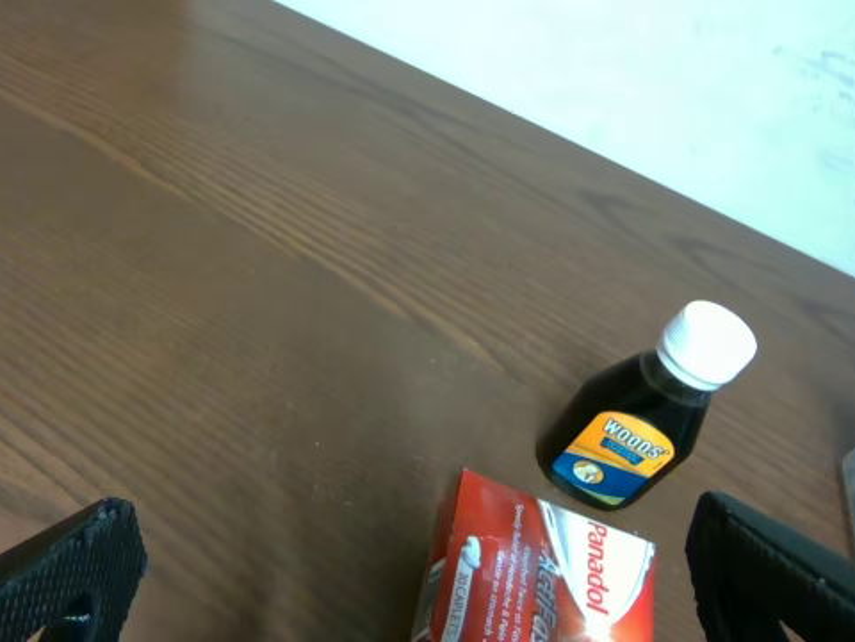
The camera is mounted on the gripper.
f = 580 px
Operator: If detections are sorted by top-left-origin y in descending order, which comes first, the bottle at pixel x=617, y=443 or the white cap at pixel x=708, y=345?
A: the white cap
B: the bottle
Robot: B
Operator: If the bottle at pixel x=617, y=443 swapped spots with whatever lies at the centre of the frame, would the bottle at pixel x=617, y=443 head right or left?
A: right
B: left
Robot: B
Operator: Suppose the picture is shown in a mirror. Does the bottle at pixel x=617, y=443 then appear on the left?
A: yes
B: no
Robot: A
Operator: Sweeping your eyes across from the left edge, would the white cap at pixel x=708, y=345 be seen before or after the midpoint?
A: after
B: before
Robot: A
